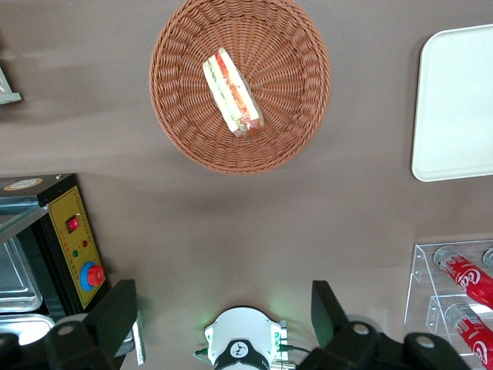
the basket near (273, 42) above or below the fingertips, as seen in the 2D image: Above.
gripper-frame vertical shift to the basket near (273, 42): 23.8 cm up.
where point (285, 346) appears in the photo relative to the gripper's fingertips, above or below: Below.
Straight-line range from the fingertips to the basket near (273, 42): 44.7 cm.
